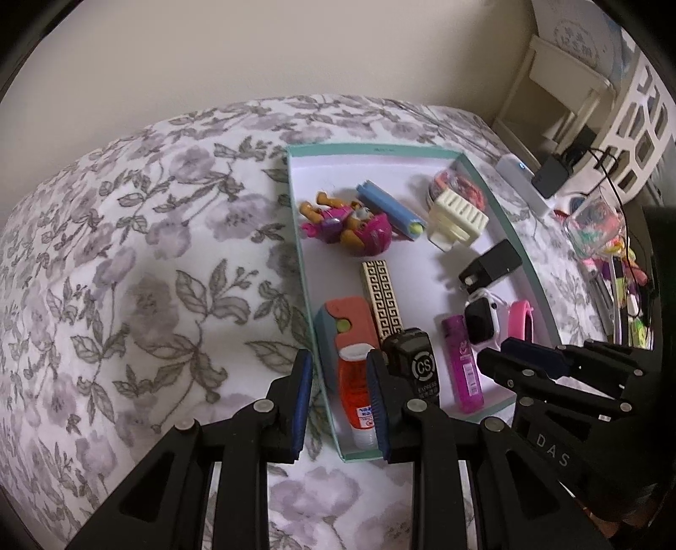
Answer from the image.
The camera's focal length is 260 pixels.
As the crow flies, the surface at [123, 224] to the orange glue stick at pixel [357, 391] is 31.5 cm.
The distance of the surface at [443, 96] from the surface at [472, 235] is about 44.4 cm.
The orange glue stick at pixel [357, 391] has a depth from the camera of 14.3 cm.
